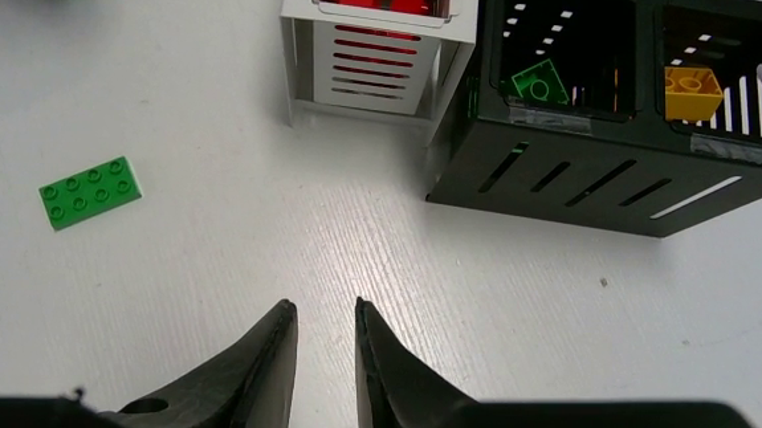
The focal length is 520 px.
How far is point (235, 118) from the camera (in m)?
0.401
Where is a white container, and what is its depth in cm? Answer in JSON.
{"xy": [357, 61], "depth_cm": 32.6}
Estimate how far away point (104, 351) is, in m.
0.353
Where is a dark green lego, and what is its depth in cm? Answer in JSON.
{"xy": [106, 187], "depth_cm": 37.2}
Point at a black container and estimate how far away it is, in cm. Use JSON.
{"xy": [583, 151], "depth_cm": 28.5}
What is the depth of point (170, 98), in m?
0.401
